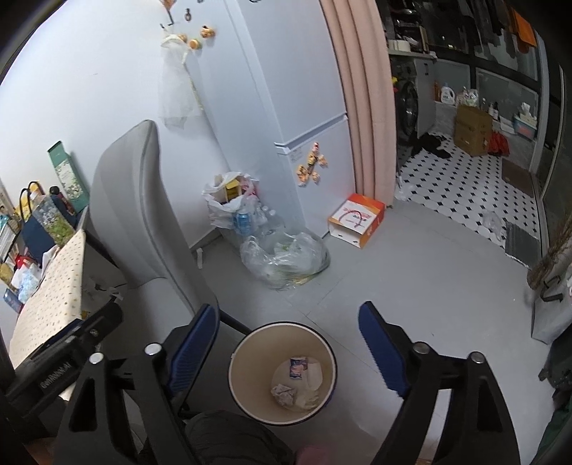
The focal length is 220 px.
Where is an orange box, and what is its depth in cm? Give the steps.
Position in the image: (354, 221)
Opposite edges: (340, 207), (374, 231)
Apparent size = sqrt((374 - 340)^2 + (231 - 207)^2) = 42 px
True size: about 22.0 cm
Depth = focal length * true size / apparent size = 220 * 22.0 / 42 = 115.2 cm
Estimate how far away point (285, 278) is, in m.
0.99
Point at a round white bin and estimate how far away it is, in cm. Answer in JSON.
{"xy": [275, 343], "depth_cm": 54.0}
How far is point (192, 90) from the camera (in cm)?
81.0
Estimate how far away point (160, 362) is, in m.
0.07
